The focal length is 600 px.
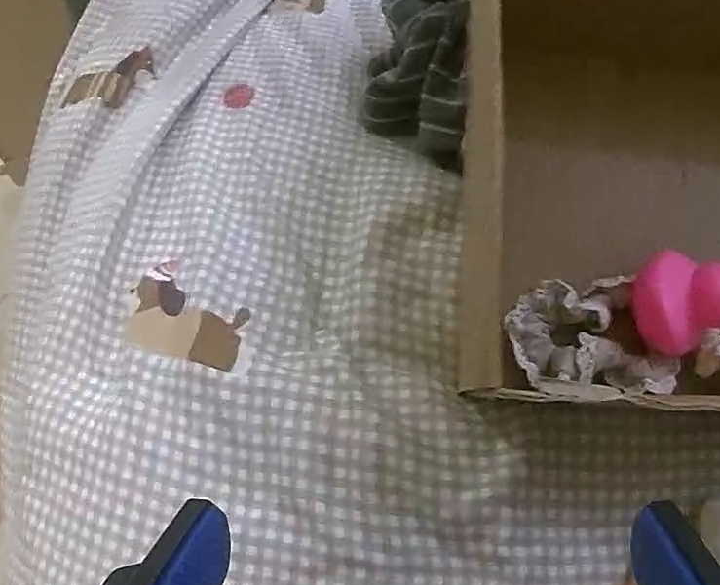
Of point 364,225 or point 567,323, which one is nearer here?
point 567,323

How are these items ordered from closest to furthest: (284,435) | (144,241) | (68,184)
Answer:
(284,435), (144,241), (68,184)

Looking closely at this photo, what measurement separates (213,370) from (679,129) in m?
0.27

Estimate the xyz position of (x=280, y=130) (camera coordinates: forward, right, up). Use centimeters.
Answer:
(35.1, -4.9, 9.8)

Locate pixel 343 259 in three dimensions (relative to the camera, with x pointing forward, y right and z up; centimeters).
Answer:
(30.4, -0.8, 1.6)

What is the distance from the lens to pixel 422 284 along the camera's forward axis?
0.932 feet

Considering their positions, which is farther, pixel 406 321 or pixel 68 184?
pixel 68 184

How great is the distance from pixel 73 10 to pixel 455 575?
0.59m

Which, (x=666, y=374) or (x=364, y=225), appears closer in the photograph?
(x=666, y=374)

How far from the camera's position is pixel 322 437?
0.776 ft

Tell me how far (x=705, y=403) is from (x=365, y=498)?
13.1cm

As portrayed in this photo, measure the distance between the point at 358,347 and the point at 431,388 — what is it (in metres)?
0.04

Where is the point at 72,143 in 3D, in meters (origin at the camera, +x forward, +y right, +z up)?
(0.376, -0.201, 0.105)

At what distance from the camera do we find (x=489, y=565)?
0.21m

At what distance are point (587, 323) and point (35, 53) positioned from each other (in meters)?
0.73

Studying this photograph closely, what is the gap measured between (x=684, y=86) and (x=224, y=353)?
0.912 feet

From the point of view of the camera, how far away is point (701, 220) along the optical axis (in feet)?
0.88

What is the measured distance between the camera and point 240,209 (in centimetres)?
32.1

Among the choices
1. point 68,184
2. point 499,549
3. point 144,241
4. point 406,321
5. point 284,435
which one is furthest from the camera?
point 68,184

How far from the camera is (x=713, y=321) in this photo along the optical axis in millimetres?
228

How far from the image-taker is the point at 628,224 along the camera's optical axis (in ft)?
0.89

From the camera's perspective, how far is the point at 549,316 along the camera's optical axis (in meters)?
0.26

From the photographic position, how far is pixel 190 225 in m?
0.31
